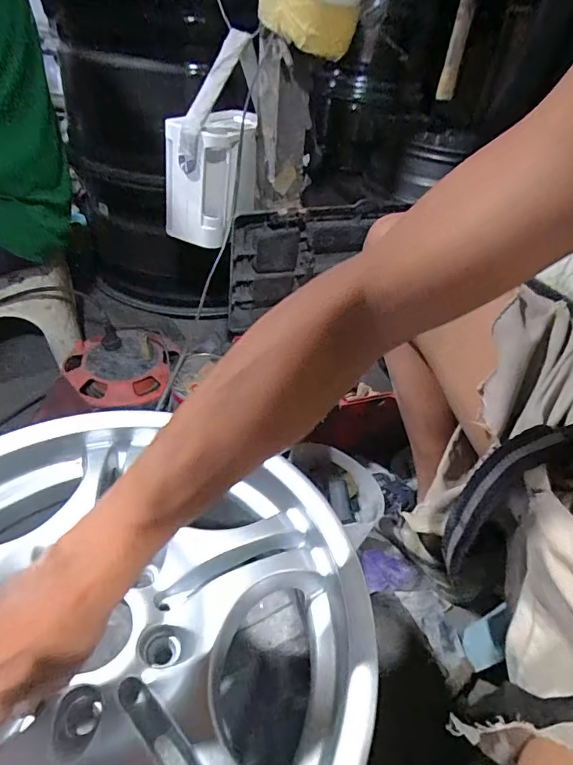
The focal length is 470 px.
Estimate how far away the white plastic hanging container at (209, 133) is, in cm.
66.3
